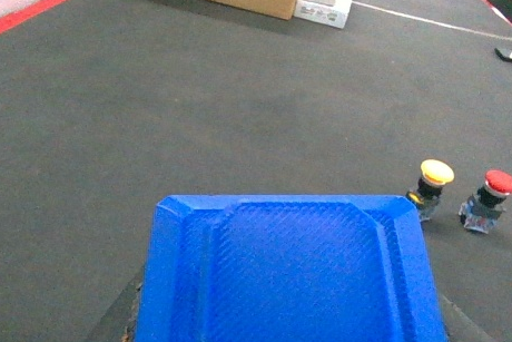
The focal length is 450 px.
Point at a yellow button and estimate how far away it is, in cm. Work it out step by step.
Position in the image: (439, 174)
Edge pixels: (421, 172), (453, 172)
Apparent size = 453 − 421 = 32 px
Real size ≈ 3.9 cm
Depth = focal length × real size / apparent size = 450 × 3.9 / 32 = 54.8 cm
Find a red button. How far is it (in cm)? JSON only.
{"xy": [500, 182], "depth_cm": 54.1}
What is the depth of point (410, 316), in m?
0.07
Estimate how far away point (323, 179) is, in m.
0.62
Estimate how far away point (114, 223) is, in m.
0.49
